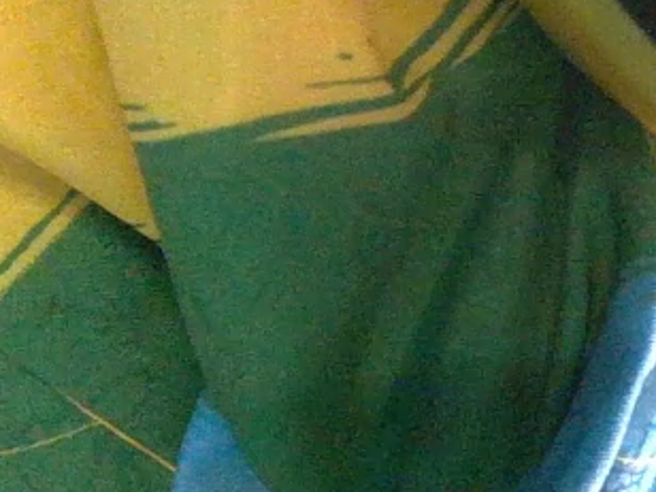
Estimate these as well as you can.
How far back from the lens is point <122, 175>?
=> 89 mm.
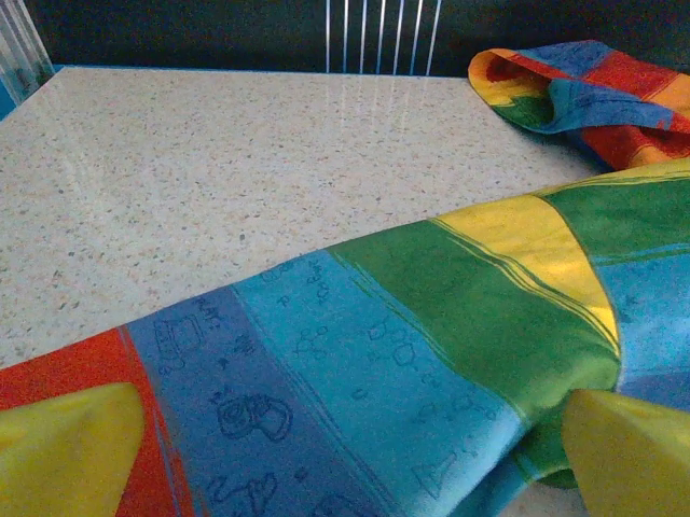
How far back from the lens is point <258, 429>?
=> 154 mm.
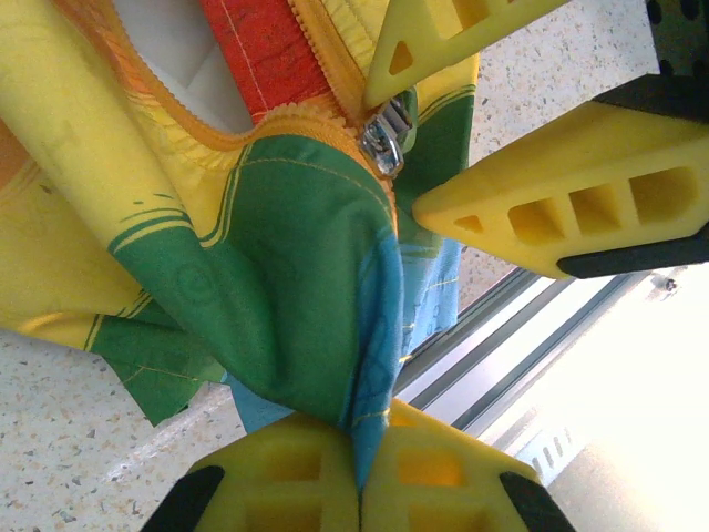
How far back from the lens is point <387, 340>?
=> 69 mm.
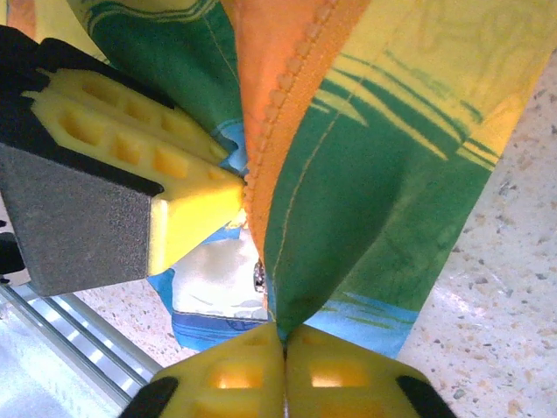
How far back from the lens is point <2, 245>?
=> 94 mm.
